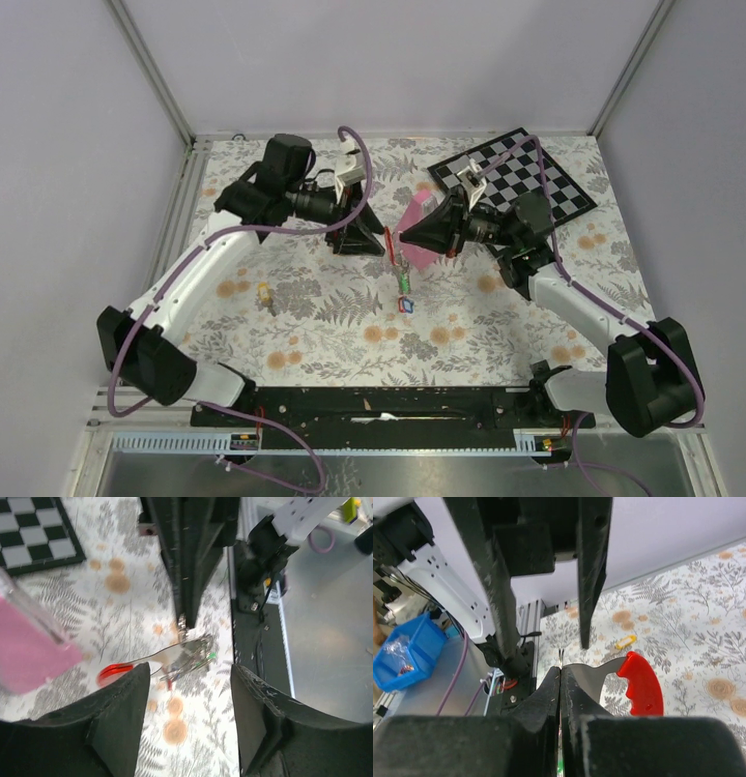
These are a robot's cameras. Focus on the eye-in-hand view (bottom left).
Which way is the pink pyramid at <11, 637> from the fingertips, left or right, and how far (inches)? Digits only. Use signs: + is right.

-7.4

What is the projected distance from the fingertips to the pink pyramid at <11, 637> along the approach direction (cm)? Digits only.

8.5

